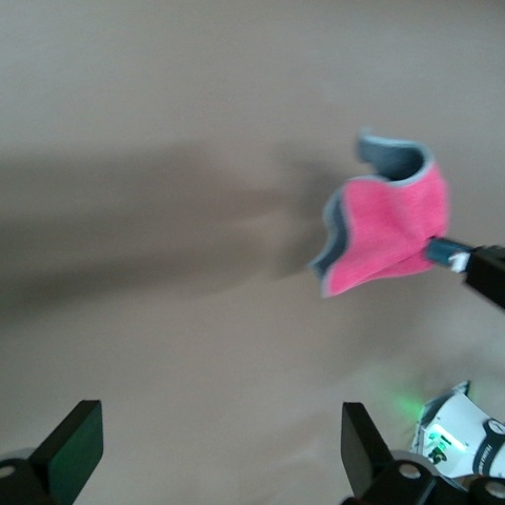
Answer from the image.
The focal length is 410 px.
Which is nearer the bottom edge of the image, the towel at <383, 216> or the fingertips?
the fingertips
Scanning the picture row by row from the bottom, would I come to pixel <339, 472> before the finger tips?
yes
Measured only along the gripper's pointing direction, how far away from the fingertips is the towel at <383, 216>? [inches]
11.4 inches
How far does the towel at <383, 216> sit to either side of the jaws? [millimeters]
156 millimeters to the right
